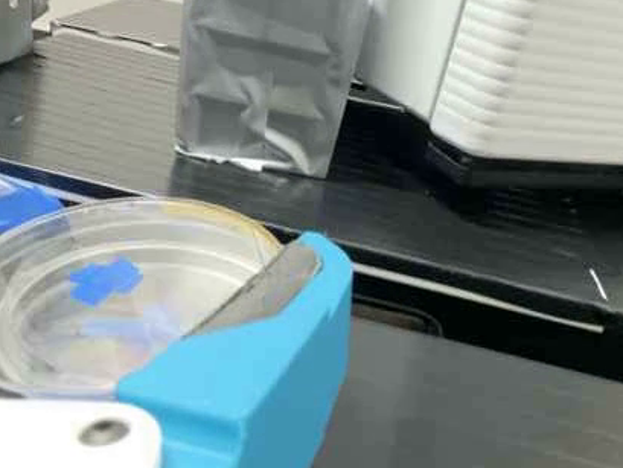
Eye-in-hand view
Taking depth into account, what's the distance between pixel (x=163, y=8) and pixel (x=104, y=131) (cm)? About 46.2 centimeters.
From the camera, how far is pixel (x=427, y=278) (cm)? It's 30.6 centimeters away.
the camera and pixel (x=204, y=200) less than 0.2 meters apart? no
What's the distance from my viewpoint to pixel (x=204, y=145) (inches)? That's 14.6 inches.
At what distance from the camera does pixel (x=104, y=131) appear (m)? Close to 0.387 meters.
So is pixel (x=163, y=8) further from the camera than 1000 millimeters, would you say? no
